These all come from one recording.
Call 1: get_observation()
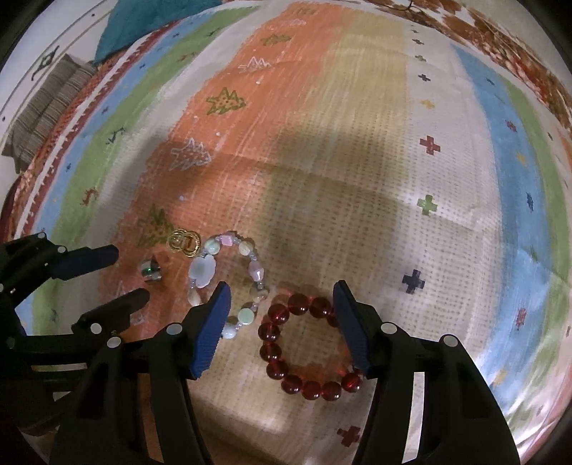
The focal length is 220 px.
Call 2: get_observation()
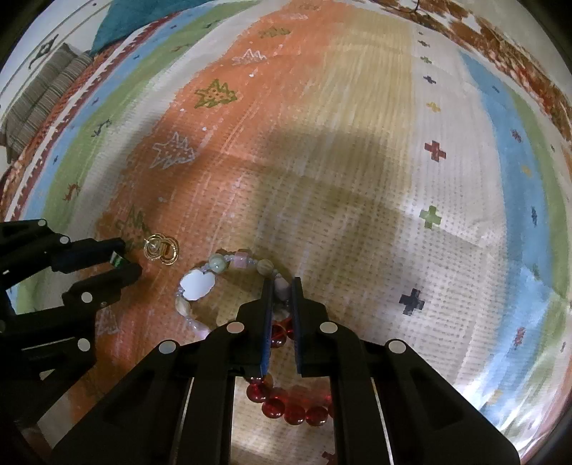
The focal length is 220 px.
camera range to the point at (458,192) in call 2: 0.12 m
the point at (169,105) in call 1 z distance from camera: 0.19 m
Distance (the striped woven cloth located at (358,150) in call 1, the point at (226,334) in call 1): 0.16 m
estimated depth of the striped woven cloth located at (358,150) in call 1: 0.15 m
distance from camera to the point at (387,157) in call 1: 0.15 m
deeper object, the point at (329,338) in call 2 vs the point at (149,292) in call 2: the point at (149,292) in call 2
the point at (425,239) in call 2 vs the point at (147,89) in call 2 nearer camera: the point at (425,239) in call 2
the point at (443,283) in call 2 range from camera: 0.11 m
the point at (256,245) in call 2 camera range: 0.12 m
